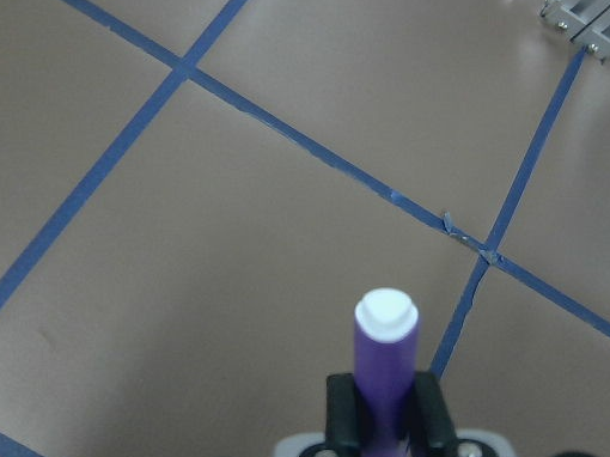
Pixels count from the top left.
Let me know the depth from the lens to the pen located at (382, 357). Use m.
About 0.134 m.

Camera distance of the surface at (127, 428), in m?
About 0.313 m.

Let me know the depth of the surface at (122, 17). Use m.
About 0.376 m.

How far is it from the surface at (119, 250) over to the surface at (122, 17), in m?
About 0.161 m.

